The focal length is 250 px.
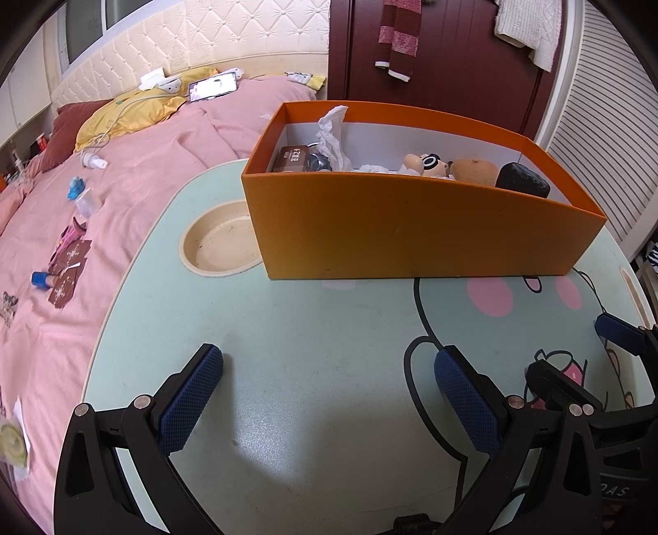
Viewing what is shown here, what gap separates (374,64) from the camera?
62.2 cm

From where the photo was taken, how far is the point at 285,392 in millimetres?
118

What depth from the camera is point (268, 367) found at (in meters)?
0.125

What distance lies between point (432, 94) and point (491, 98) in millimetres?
226

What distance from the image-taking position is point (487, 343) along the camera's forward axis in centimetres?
12.9

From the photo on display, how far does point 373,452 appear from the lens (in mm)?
98

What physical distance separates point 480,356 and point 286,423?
0.114m

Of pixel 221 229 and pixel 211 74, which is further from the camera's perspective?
pixel 211 74

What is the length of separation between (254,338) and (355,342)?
56 millimetres

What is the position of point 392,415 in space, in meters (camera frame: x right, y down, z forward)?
(0.032, 0.068, 0.109)

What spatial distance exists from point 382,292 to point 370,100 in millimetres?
880

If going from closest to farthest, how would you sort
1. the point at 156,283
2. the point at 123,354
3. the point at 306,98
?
the point at 123,354, the point at 156,283, the point at 306,98

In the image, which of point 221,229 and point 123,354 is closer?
point 123,354

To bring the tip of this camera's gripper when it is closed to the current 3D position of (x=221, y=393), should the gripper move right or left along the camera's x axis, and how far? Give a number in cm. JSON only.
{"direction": "left", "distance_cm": 5.6}

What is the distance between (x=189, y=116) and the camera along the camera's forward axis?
521mm

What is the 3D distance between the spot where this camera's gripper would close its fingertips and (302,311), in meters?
0.026

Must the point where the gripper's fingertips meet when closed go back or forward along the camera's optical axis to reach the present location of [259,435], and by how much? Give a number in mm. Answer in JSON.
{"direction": "back", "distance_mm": 27}

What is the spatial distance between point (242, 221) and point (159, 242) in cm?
7.8

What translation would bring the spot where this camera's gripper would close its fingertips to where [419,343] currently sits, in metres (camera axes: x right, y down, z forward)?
(0.051, 0.002, 0.002)

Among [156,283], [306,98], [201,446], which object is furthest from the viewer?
[306,98]

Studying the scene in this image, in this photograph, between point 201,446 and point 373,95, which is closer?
point 201,446

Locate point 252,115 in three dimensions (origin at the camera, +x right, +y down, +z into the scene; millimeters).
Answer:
(-163, -349, 451)

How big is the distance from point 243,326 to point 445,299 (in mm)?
124

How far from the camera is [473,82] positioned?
0.561 meters

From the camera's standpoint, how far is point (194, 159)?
33.8 centimetres

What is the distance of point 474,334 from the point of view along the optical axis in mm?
134

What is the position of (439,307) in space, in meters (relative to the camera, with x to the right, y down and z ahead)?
(0.068, 0.018, 0.146)
